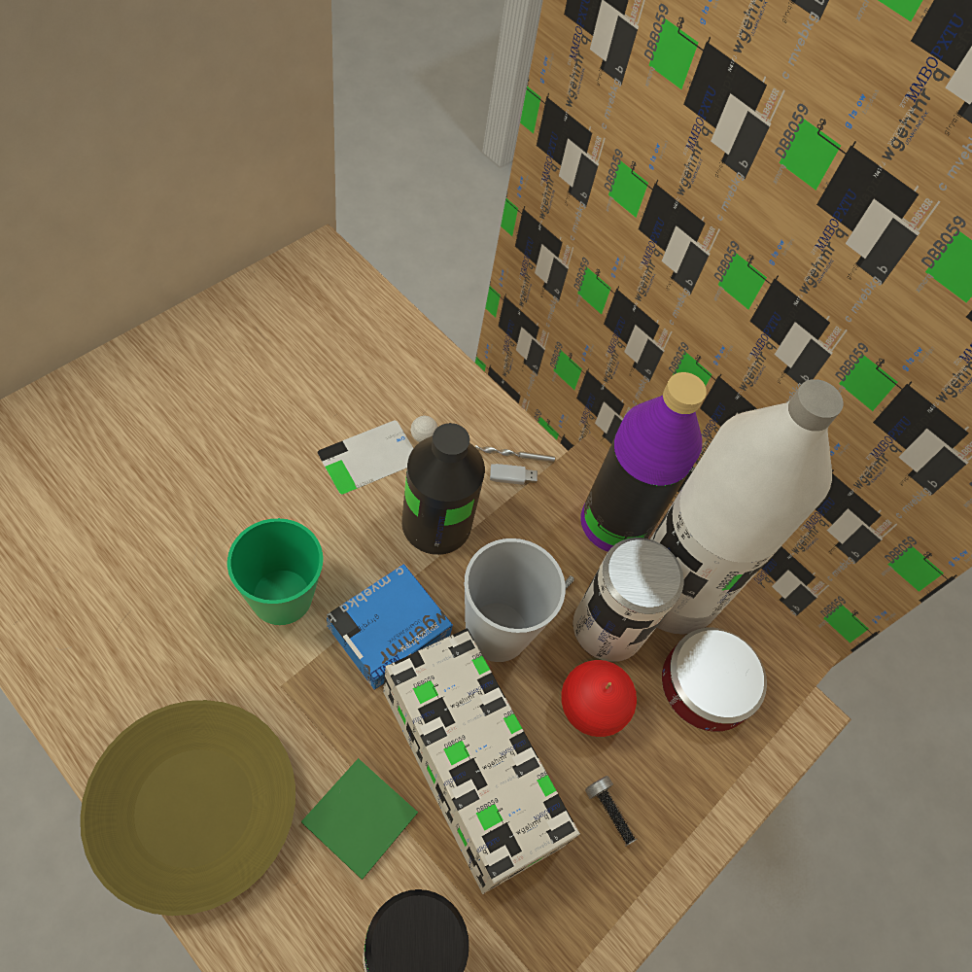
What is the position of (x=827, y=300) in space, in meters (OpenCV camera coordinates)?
(0.370, -0.200, 0.997)

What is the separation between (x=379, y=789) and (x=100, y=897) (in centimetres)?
78.0

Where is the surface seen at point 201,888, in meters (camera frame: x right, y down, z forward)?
(-0.209, 0.296, 0.676)

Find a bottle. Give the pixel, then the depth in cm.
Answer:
(747, 500), 63.8 cm

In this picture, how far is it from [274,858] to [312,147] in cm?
66.6

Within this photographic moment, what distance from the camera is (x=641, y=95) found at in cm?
102.9

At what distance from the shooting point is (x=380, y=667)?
2.488 feet

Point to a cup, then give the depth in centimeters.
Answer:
(276, 569), 81.5 centimeters

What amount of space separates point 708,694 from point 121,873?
1.567ft

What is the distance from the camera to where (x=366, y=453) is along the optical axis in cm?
89.2

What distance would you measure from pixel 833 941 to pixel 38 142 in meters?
1.44

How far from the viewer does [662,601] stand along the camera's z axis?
0.72 metres

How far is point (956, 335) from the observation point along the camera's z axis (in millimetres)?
905

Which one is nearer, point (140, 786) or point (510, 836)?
point (510, 836)

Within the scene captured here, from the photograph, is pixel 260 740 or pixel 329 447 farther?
pixel 329 447

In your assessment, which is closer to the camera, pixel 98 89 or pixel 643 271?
pixel 98 89

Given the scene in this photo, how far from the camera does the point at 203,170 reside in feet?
2.79

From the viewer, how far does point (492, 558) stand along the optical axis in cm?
75.9

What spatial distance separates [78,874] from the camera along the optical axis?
1.29 meters
